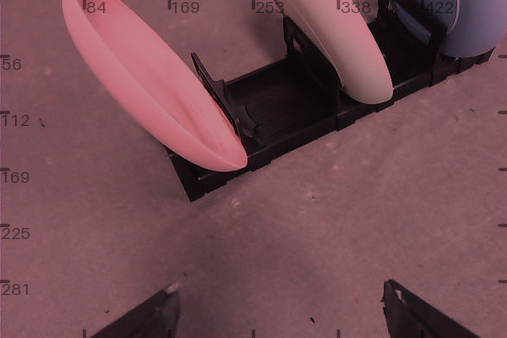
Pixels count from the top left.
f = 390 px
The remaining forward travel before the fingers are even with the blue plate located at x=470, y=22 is 0.319 m.
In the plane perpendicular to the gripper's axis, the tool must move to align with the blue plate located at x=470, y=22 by 0.184 m right and 0.099 m up.
